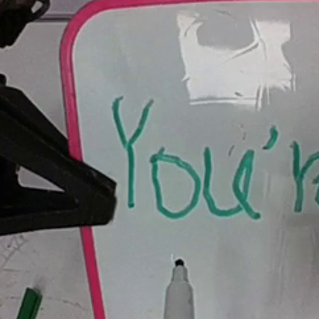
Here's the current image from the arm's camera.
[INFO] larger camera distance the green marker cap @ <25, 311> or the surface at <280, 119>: the green marker cap @ <25, 311>
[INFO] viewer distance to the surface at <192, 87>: 178 mm
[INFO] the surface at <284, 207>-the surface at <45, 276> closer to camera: the surface at <284, 207>
